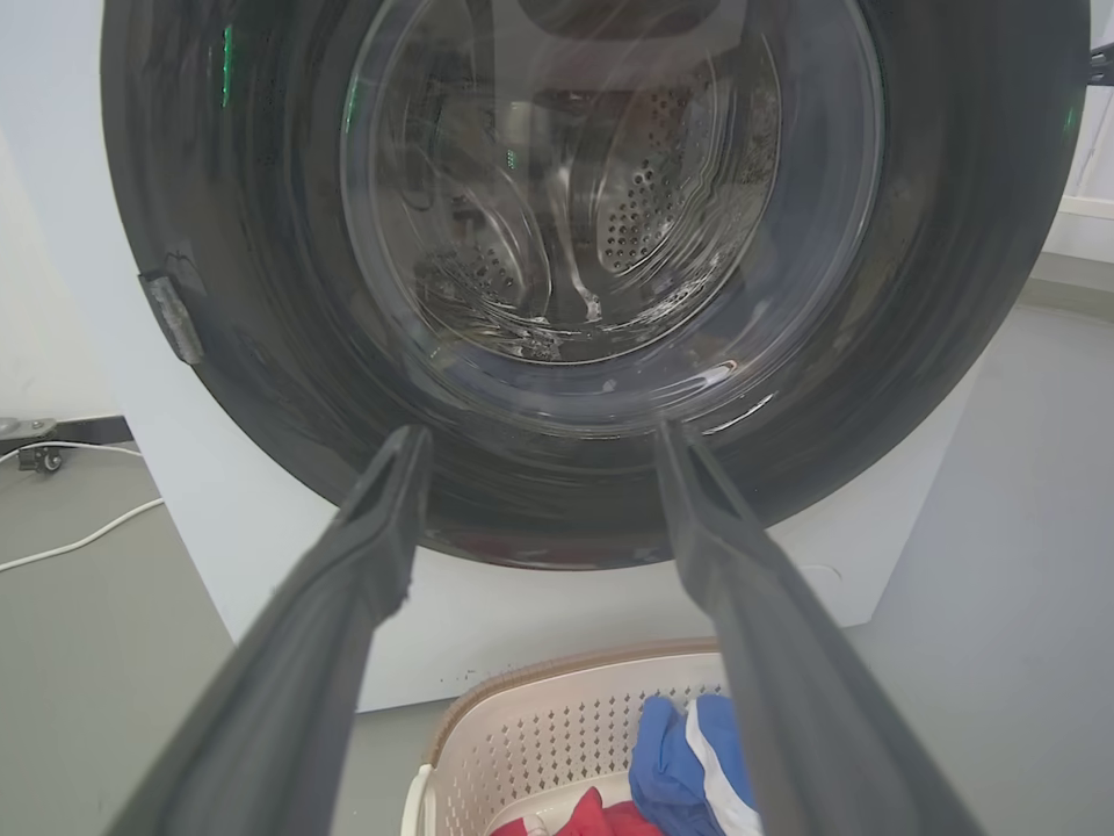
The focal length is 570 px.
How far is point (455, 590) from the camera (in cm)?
45.8
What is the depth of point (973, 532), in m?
0.751
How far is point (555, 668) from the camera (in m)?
0.438
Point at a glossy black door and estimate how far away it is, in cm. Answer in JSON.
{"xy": [212, 231], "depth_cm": 27.0}
